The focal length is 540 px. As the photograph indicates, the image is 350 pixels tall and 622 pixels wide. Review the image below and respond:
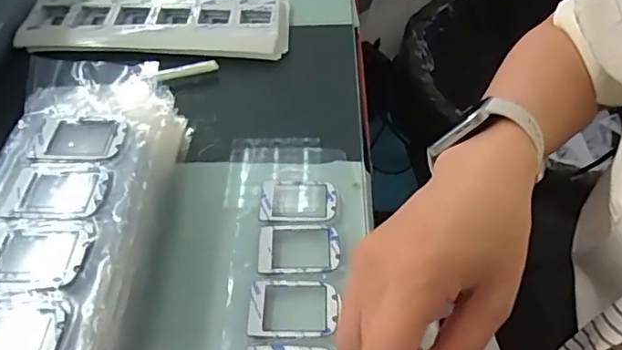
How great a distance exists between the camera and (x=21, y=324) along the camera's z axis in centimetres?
24.0

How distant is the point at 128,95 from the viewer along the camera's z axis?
0.34 metres

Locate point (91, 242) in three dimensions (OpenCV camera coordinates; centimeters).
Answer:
(-11.0, 3.4, 27.0)

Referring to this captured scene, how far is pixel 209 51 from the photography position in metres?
0.47

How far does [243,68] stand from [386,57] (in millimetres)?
567

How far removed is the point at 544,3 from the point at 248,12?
728 millimetres

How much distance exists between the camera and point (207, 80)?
46.2 cm

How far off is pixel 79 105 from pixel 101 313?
5.68 inches

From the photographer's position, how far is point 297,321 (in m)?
0.31

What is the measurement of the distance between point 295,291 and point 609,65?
0.25 m

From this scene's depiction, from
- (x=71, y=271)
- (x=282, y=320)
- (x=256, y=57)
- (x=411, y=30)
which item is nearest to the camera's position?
(x=71, y=271)

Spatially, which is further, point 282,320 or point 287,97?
point 287,97

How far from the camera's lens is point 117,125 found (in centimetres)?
32.7

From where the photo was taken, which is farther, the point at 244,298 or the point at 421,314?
the point at 244,298

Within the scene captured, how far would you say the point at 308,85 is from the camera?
0.49 meters

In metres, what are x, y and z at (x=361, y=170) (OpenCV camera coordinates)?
(0.037, -0.003, 0.391)

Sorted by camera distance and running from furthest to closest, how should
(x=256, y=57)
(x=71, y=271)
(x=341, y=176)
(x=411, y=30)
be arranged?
(x=411, y=30)
(x=256, y=57)
(x=341, y=176)
(x=71, y=271)

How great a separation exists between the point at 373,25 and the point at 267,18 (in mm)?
557

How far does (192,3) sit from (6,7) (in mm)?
166

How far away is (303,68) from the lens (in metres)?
0.49

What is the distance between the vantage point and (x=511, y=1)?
98.7 centimetres

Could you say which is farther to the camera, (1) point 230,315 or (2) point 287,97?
(2) point 287,97

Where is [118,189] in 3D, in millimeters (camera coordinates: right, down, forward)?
(-106, 8, 296)
